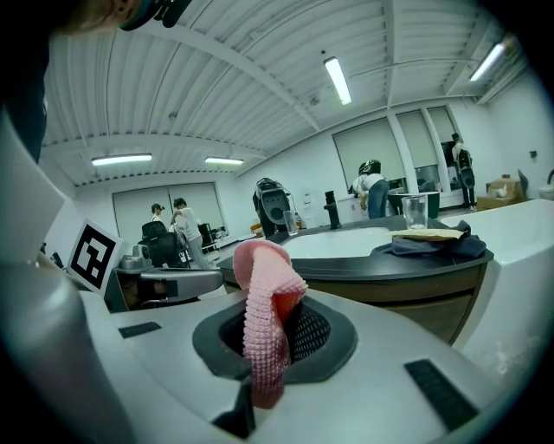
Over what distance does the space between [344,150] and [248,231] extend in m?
4.456

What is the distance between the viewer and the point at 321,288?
261mm

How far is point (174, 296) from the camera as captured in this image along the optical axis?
0.376 ft

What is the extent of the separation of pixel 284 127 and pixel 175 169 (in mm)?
3430

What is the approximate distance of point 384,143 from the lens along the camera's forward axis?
8.006 ft

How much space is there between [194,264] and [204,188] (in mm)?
2709

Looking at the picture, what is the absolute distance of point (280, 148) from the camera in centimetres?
381.6

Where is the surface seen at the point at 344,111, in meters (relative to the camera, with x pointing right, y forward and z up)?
(1.668, 2.479, 2.736)

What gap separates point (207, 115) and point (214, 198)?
3.226 metres

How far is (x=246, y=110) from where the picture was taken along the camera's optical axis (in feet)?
6.656

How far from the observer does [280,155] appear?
13.238ft

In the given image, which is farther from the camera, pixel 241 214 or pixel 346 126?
pixel 241 214

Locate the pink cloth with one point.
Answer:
[264, 322]

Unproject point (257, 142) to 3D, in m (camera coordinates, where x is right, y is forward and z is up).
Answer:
(-0.580, 3.394, 2.251)

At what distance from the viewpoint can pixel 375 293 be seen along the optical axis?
0.200 metres

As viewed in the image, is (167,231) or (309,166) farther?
(309,166)

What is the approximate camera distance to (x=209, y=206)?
4508mm

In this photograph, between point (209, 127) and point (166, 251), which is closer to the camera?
point (166, 251)
